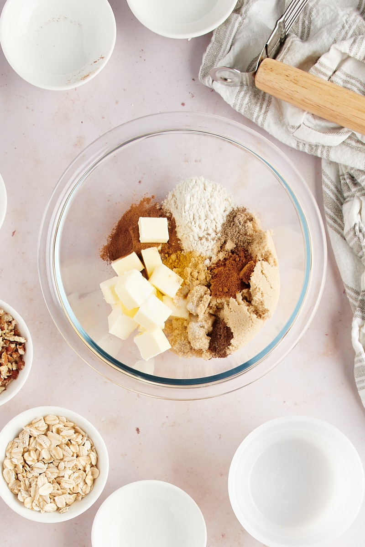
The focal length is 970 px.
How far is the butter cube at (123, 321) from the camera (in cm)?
85.4
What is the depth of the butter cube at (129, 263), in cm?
85.0
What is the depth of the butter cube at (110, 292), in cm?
84.9
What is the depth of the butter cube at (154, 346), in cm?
84.5
